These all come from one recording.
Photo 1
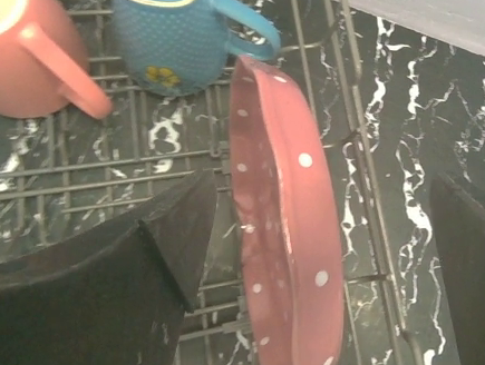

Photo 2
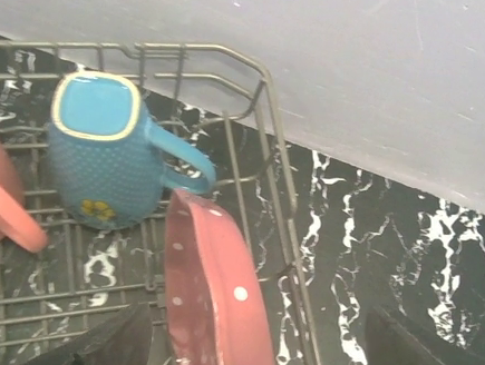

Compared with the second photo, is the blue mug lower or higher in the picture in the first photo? higher
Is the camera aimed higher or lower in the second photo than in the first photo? higher
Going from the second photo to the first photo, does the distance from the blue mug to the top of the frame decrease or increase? decrease
